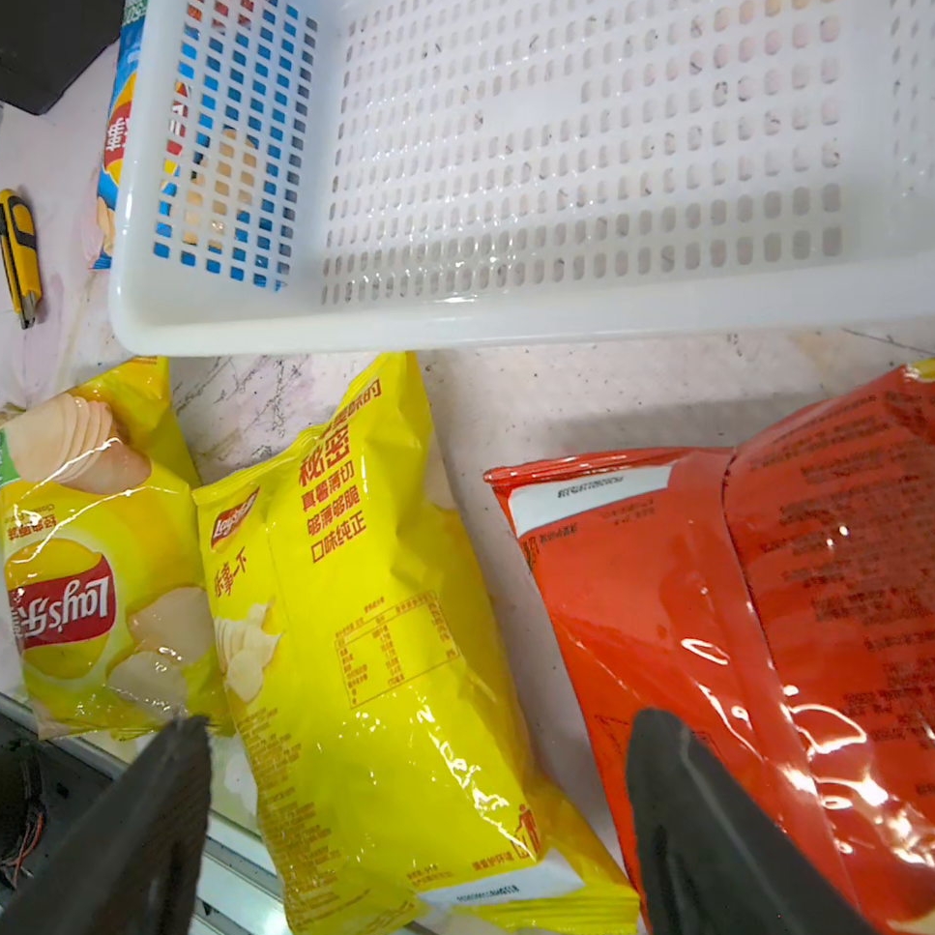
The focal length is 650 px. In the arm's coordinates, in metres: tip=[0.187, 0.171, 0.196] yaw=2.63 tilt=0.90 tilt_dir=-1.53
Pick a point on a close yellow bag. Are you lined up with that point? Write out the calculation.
Close yellow bag: at (411, 812)
Where the gripper would land if lowered straight down: (641, 659)
Error right in the picture ~ -0.091 m
Error up in the picture ~ -0.058 m
Picture right, in the arm's axes = (cos(yaw), sin(yaw)) = (cos(2.63), sin(2.63)) = (-0.872, 0.490)
Picture up, in the arm's axes = (-sin(yaw), cos(yaw)) = (-0.490, -0.872)
Move = error right * picture right + error up * picture up = -0.091 * (-0.872, 0.490) + (-0.058) * (-0.490, -0.872) = (0.108, 0.006) m
New position = tip + move = (0.187, 0.171) + (0.108, 0.006) = (0.295, 0.177) m
Length of the move = sqrt(0.108**2 + 0.006**2) = 0.108 m
Lined up (within 0.02 m)? 0.108 >= 0.02, so no
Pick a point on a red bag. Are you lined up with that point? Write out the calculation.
Red bag: at (830, 591)
Where the gripper would land if lowered straight down: (641, 659)
Error right in the picture ~ 0.051 m
Error up in the picture ~ 0.019 m
Picture right, in the arm's axes = (cos(yaw), sin(yaw)) = (cos(2.63), sin(2.63)) = (-0.872, 0.490)
Picture up, in the arm's axes = (-sin(yaw), cos(yaw)) = (-0.490, -0.872)
Move = error right * picture right + error up * picture up = 0.051 * (-0.872, 0.490) + 0.019 * (-0.490, -0.872) = (-0.054, 0.008) m
New position = tip + move = (0.187, 0.171) + (-0.054, 0.008) = (0.133, 0.179) m
Length of the move = sqrt((-0.054)**2 + 0.008**2) = 0.055 m
Lined up (within 0.02 m)? 0.055 >= 0.02, so no
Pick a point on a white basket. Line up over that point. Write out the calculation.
White basket: at (578, 74)
Where the gripper would land if lowered straight down: (641, 659)
Error right in the picture ~ -0.025 m
Error up in the picture ~ 0.237 m
Picture right, in the arm's axes = (cos(yaw), sin(yaw)) = (cos(2.63), sin(2.63)) = (-0.872, 0.490)
Picture up, in the arm's axes = (-sin(yaw), cos(yaw)) = (-0.490, -0.872)
Move = error right * picture right + error up * picture up = -0.025 * (-0.872, 0.490) + 0.237 * (-0.490, -0.872) = (-0.094, -0.219) m
New position = tip + move = (0.187, 0.171) + (-0.094, -0.219) = (0.093, -0.048) m
Length of the move = sqrt((-0.094)**2 + (-0.219)**2) = 0.238 m
Already lined up (within 0.02 m)? 0.238 >= 0.02, so no
